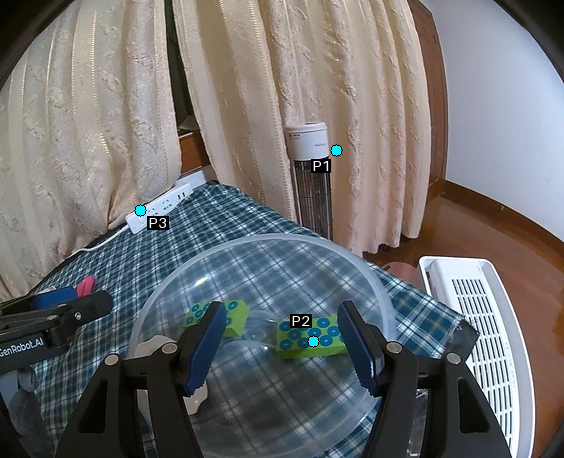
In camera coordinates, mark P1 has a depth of 737 millimetres.
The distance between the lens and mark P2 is 151 millimetres.
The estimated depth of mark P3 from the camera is 415 millimetres.
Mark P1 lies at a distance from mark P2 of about 749 millimetres.
